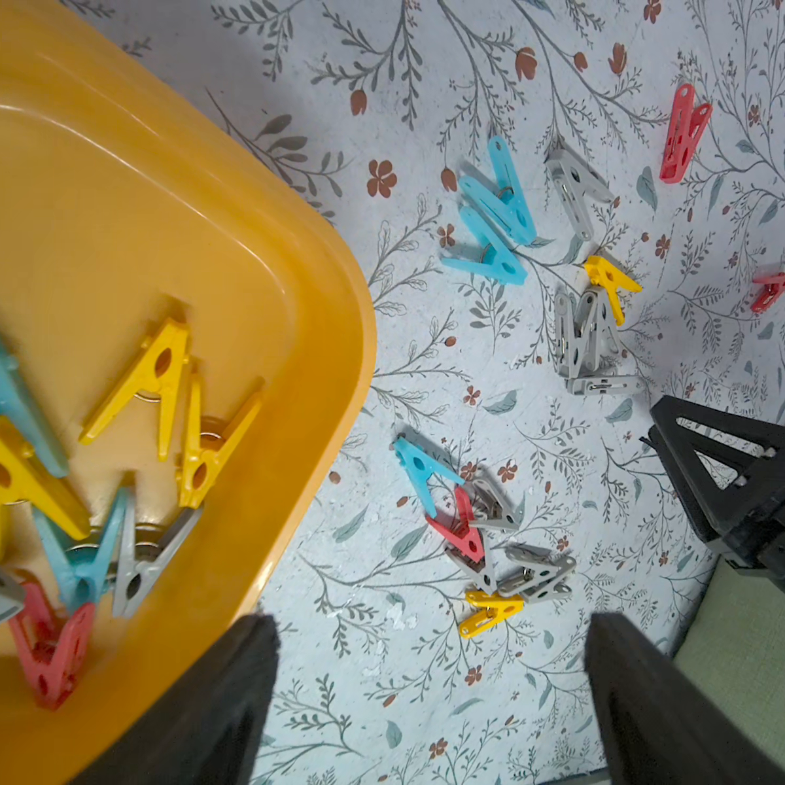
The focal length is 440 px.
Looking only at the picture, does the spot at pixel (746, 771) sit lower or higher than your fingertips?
In the picture, the spot at pixel (746, 771) appears lower than the fingertips.
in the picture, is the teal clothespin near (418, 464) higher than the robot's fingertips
Yes.
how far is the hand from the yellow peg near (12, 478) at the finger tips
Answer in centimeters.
It measures 16.5 cm.
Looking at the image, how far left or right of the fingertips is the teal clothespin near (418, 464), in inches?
0.6 in left, roughly.
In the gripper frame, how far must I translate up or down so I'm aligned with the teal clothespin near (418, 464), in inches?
It's 2.7 in down.
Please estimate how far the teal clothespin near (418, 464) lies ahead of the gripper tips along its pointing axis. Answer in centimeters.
Something like 15.5 cm.
